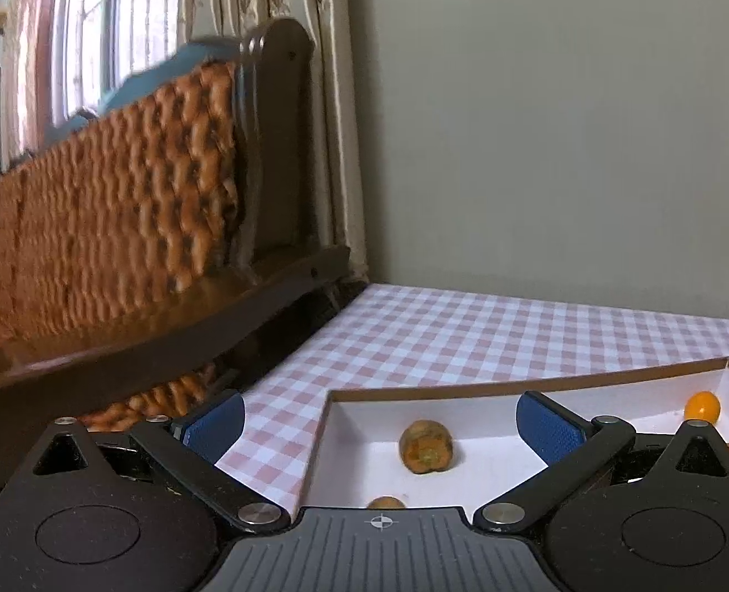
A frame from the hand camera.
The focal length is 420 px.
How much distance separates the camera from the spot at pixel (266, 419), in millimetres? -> Roughly 323 millimetres
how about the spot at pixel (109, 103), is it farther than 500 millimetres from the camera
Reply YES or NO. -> YES
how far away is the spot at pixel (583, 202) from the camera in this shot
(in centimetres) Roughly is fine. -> Roughly 48 centimetres
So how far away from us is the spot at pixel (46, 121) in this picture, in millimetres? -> Roughly 1233 millimetres
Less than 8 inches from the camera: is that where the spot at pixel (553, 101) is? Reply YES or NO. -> NO
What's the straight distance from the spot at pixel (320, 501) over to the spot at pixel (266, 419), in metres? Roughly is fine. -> Roughly 0.13 metres
